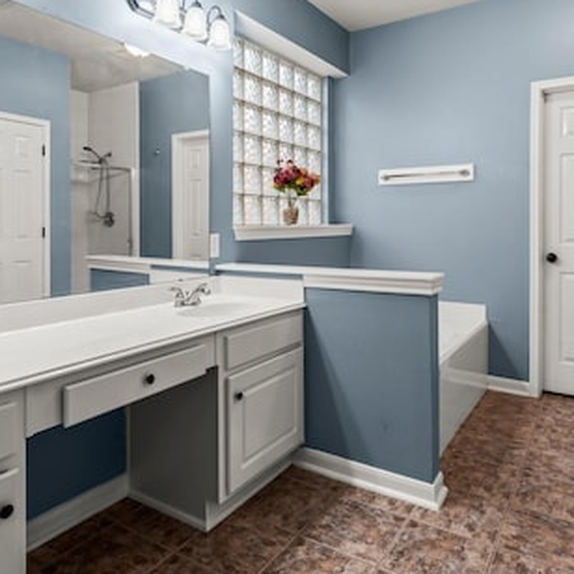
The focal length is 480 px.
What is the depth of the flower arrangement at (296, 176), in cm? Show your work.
Edges: (274, 169), (313, 190)
Actual span: about 28.0 cm
Apparent span = sqrt((313 - 274)^2 + (190 - 169)^2) = 44 px
Distance from the camera = focal length * actual span / apparent span = 480 * 28.0 / 44 = 305.5 cm
